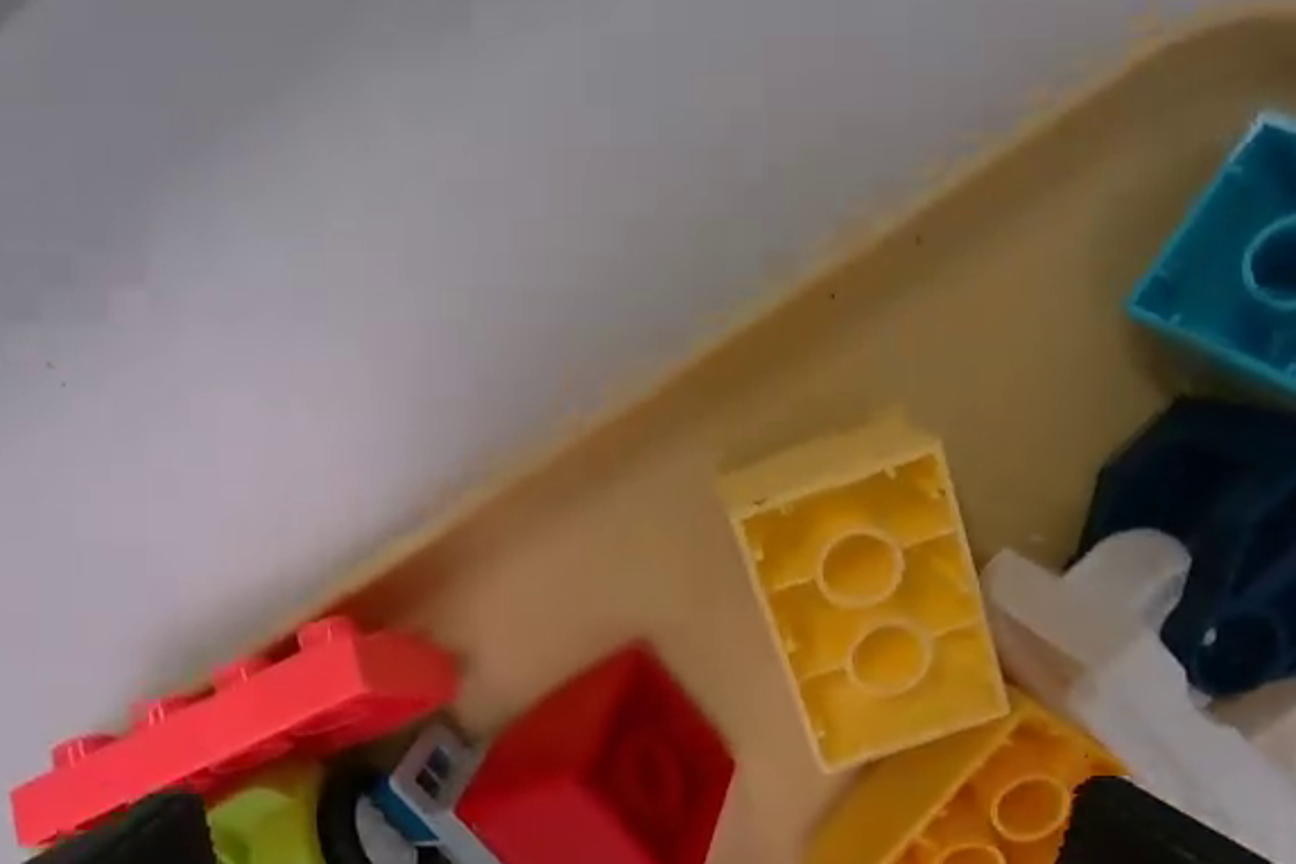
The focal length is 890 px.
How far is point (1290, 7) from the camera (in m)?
0.129
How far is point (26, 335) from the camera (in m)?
0.144
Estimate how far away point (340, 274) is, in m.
0.142
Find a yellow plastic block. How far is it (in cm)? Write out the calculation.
Pixel: (847, 521)
Edge pixels: (769, 626), (968, 558)
Size in pixels = sqrt((968 - 769)^2 + (626 - 558)^2) = 210 px
Actual size ≈ 3.2 cm
Distance from the camera = focal length * actual size / size in pixels = 890 * 3.2 / 210 = 13.6 cm
